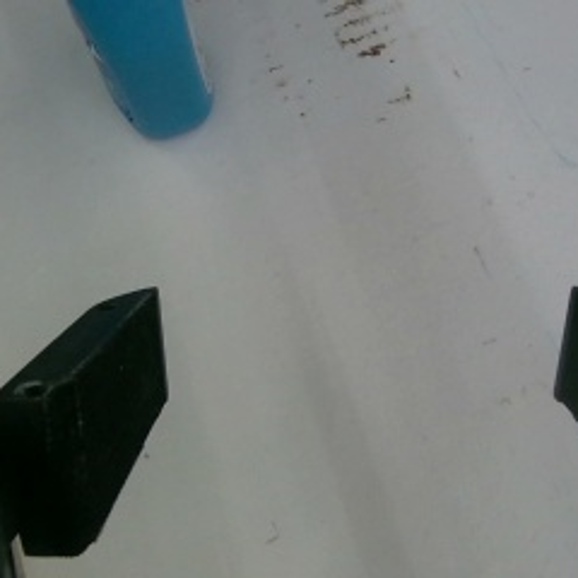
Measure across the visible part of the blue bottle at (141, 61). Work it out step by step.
True size ≈ 3.7 cm
Edge pixels: (105, 74), (193, 43)
Size in the image = √((193 − 105)² + (74 − 43)²) = 93 px
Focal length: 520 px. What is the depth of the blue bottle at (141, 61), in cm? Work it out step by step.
Distance from the camera = focal length × true size ÷ size in the image = 520 × 3.7 ÷ 93 = 20.7 cm
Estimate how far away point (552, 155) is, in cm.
27.0
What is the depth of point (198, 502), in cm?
22.2
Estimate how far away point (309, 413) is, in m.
0.233
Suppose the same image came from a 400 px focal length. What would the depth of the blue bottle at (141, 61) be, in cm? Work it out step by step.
Distance from the camera = focal length × true size ÷ size in the image = 400 × 3.7 ÷ 93 = 15.9 cm
